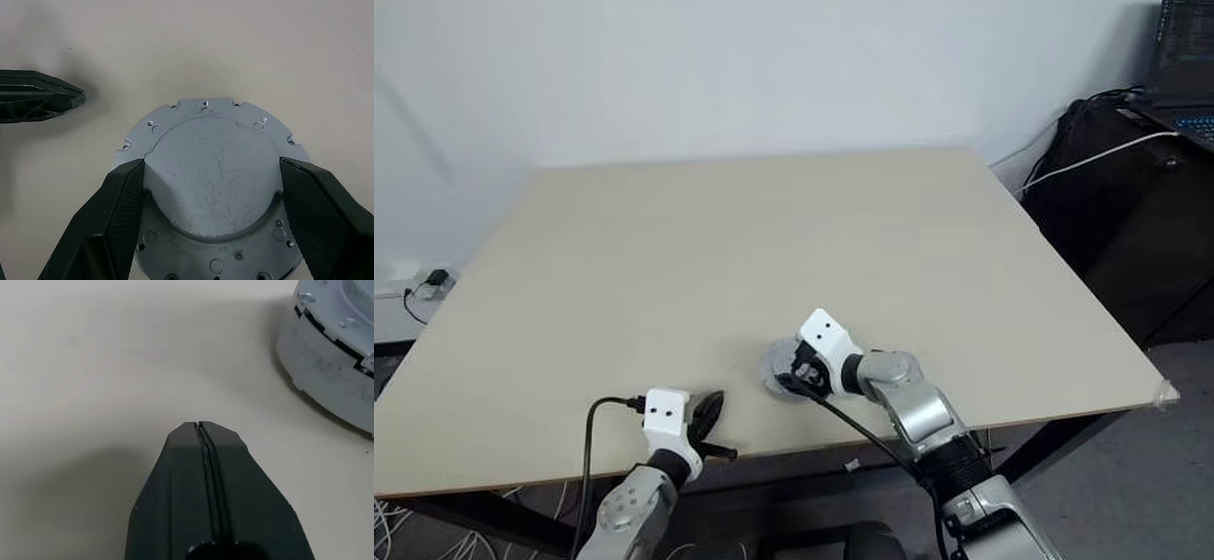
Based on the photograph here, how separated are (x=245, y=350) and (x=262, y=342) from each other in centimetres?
1.2

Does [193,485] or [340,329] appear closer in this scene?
[193,485]

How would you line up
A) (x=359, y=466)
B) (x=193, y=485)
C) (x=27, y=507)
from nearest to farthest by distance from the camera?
(x=193, y=485), (x=27, y=507), (x=359, y=466)

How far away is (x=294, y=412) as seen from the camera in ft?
0.473

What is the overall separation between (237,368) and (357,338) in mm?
50

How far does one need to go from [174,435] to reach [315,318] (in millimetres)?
73

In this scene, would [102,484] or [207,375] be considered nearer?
[102,484]

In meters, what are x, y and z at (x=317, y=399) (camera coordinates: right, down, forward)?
(0.050, -0.008, 0.138)

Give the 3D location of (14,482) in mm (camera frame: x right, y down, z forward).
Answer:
(-49, 18, 100)

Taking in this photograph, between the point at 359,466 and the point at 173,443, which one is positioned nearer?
the point at 173,443

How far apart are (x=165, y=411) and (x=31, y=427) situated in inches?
1.82

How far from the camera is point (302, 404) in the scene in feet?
0.485

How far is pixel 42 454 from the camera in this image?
0.108 meters

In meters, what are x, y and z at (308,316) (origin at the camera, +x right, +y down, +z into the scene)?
(0.043, -0.037, 0.127)

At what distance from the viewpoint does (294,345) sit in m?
0.137

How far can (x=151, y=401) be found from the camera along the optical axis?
0.132m

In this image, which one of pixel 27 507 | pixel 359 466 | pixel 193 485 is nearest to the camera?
pixel 193 485

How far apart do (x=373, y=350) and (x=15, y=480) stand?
0.387 ft

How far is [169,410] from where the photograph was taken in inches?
5.14

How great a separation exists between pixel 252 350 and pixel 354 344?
0.054 m

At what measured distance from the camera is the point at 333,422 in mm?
145

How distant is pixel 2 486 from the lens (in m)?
0.099

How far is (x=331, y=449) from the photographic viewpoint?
136mm
